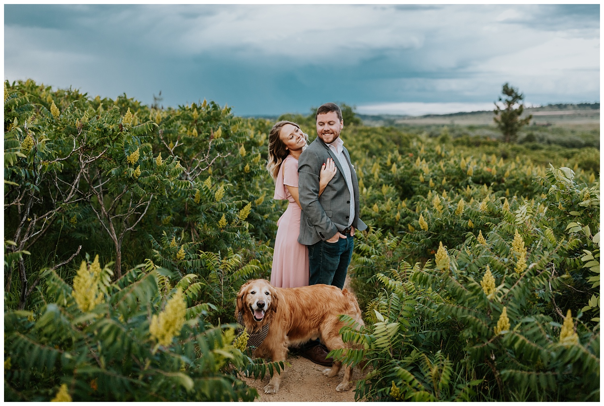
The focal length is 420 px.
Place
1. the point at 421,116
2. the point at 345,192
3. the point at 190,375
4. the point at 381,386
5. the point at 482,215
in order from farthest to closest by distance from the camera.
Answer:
the point at 421,116
the point at 482,215
the point at 345,192
the point at 381,386
the point at 190,375

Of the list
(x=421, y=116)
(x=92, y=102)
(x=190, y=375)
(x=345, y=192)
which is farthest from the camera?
(x=421, y=116)

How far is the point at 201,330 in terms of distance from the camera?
2.60 meters

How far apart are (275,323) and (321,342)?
810 mm

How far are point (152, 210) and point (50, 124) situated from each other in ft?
7.13

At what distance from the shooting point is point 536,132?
41.6 metres

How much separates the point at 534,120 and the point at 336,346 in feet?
161

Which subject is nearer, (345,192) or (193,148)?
(345,192)

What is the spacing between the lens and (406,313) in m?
3.78

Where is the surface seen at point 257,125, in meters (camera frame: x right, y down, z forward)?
(-1.63, -2.81, 15.20)

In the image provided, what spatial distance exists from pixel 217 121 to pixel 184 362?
5681mm

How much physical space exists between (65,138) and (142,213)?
4.96 feet

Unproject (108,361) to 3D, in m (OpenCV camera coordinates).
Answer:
(-1.03, 0.85, 2.22)

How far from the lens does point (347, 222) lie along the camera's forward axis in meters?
4.59

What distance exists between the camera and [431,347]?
390 centimetres

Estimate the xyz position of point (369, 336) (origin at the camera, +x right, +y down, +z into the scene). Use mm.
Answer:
(592, 1173, 3674)

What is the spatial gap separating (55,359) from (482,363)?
3120 mm

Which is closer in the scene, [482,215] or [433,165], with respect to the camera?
[482,215]

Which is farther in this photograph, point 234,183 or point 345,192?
point 234,183

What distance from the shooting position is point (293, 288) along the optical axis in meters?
4.28

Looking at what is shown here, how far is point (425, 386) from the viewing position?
11.0 feet

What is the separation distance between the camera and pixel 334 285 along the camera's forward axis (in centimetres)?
512

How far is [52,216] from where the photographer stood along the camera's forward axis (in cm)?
456
